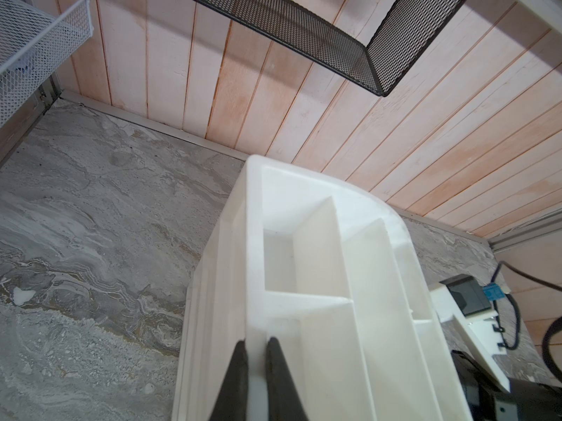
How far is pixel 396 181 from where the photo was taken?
596 millimetres

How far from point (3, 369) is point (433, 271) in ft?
2.377

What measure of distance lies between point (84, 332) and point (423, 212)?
0.761 metres

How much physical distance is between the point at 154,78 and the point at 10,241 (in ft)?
1.017

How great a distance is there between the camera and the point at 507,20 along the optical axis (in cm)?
36.2

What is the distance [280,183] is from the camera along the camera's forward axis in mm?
162

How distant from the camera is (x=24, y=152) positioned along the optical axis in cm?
31.0

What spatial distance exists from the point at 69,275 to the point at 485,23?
640 millimetres

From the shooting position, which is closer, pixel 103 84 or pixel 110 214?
pixel 110 214

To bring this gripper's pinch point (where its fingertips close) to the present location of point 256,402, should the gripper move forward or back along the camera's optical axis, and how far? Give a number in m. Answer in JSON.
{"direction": "back", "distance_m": 0.017}

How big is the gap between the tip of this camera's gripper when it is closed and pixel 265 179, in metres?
0.094

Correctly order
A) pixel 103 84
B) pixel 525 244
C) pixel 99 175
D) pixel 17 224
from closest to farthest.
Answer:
1. pixel 17 224
2. pixel 99 175
3. pixel 103 84
4. pixel 525 244

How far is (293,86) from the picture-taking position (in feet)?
1.380

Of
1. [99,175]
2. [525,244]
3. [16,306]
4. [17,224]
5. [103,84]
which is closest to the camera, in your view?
[16,306]

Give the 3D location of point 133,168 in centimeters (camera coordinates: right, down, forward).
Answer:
(-24.6, -6.6, 37.1)

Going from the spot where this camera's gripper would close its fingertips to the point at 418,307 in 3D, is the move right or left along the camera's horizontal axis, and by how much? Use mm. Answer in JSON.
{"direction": "right", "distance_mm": 115}

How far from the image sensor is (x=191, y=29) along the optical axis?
0.351 metres

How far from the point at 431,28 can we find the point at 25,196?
503mm

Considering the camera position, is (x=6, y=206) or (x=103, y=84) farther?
(x=103, y=84)

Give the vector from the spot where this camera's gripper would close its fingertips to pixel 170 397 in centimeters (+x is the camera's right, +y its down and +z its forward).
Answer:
(-11.9, 15.3, 16.6)

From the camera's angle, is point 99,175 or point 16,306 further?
point 99,175

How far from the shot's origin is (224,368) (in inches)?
4.22

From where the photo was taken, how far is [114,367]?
0.249 metres

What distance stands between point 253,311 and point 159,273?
0.280 m

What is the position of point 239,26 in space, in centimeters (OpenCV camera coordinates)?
(-6.4, -25.7, 35.2)

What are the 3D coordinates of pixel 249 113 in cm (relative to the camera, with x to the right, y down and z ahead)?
(-6.4, -17.4, 45.6)

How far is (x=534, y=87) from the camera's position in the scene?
1.422 feet
